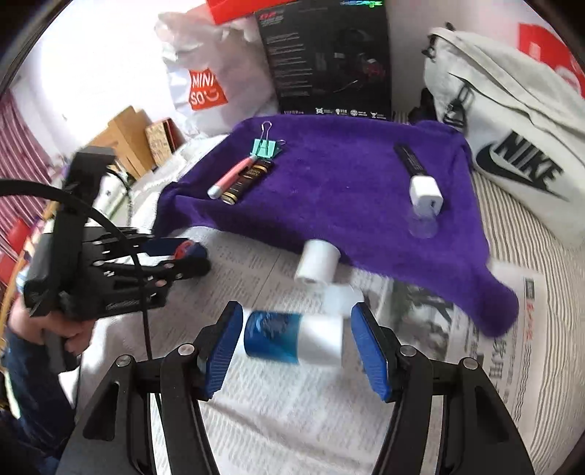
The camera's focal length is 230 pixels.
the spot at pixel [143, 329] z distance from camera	178 mm
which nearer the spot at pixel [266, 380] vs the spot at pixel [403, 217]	the spot at pixel [266, 380]
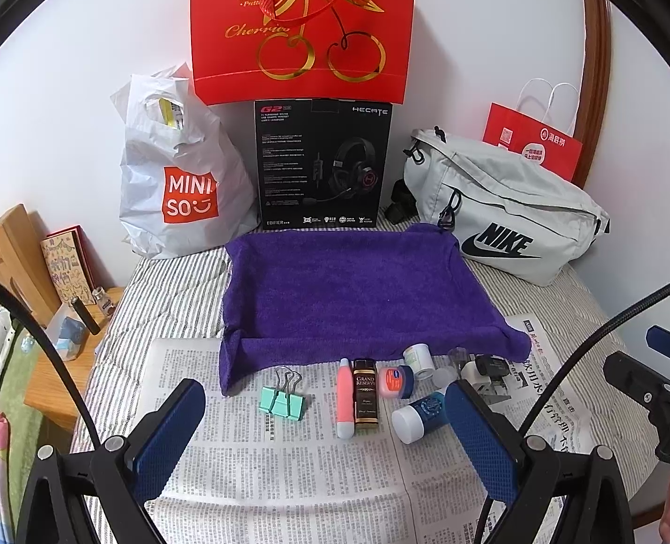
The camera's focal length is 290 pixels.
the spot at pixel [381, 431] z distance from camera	243 mm
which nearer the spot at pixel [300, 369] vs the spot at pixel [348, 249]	the spot at pixel [300, 369]
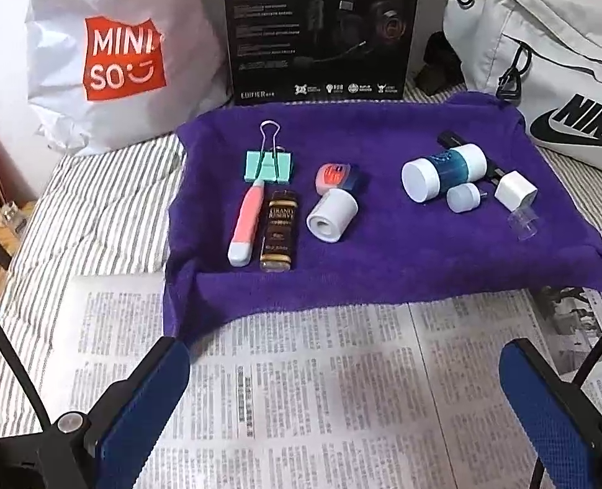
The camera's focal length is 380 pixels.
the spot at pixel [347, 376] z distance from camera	231 mm
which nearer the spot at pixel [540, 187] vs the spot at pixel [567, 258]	the spot at pixel [567, 258]
